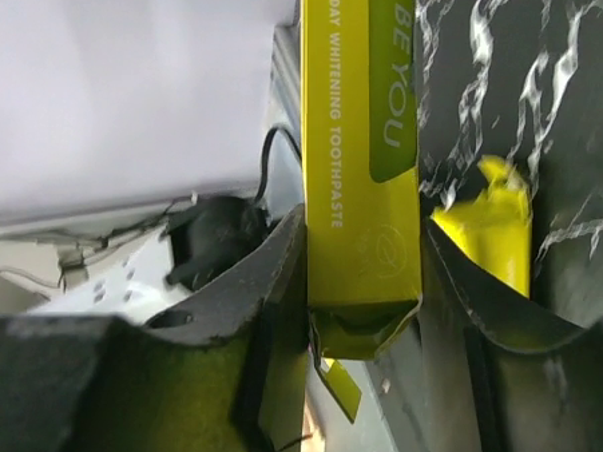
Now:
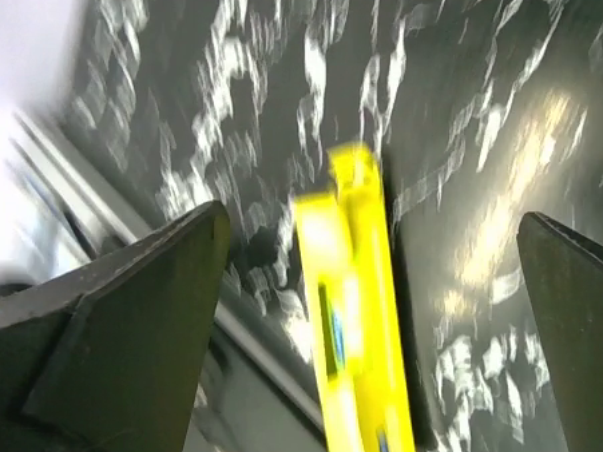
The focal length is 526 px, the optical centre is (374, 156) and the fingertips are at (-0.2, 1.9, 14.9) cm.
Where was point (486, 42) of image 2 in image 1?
out of view
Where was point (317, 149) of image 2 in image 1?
[474, 131]
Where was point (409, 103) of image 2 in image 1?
[576, 116]
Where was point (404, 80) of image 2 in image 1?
[573, 83]
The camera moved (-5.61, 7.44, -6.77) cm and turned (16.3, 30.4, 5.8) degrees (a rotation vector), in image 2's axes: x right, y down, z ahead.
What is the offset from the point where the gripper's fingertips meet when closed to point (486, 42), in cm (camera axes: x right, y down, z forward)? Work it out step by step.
Same point in image 1: out of view, so can't triangulate
Depth by eye ≈ 26.8 cm
Right of the camera = (x - centre x) * depth / focal length = (486 - 374) * 26.8 / 526 = 5.7 cm
Down from the camera = (y - centre y) * depth / focal length = (42 - 156) * 26.8 / 526 = -5.8 cm
Offset = (right, down, depth) - fingertips = (5.7, -5.8, 26.8) - (-0.2, 1.9, 14.9) = (5.9, -7.7, 11.9) cm
Would the fingertips close on that exact spot? no
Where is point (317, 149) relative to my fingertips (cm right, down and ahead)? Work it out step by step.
Same point in image 1: (474, 131)
Lens distortion: small
Without the rotation = (474, 131) rotated by (-16.3, -30.4, -5.8) degrees = (189, 293)
Shift in y = 293 - 149 = 144 px
Pixels from centre = 293 - 156 = 137 px
Depth = (focal length * move down - pixels from centre * move ahead) / shift = (526 * 7.44 - 137 * (-6.77)) / 144 = (3913.44 - (-927.49)) / 144 = 4840.93 / 144 = 33.6 cm
Right of the camera = (x - centre x) * depth / focal length = (317 - 374) * 33.6 / 526 = -3.6 cm
Down from the camera = (y - centre y) * depth / focal length = (149 - 156) * 33.6 / 526 = -0.4 cm
Offset = (right, down, depth) - fingertips = (-3.6, -0.4, 33.6) - (-0.2, 1.9, 14.9) = (-3.4, -2.3, 18.7) cm
Would the fingertips close on that exact spot? no
